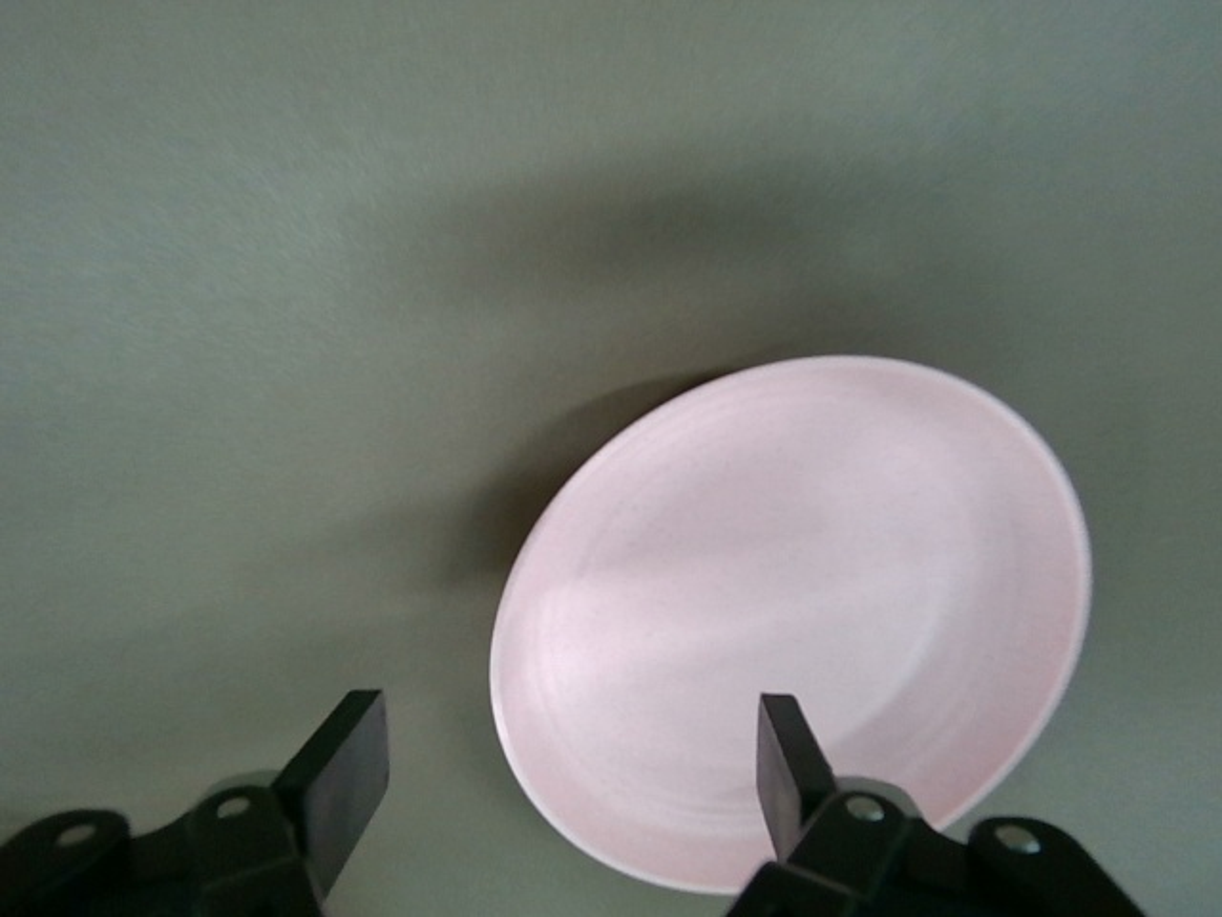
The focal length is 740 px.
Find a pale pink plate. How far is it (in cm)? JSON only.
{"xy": [846, 533], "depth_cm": 25.0}
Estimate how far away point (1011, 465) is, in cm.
23.5
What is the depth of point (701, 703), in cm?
26.0
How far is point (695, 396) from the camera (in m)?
0.204
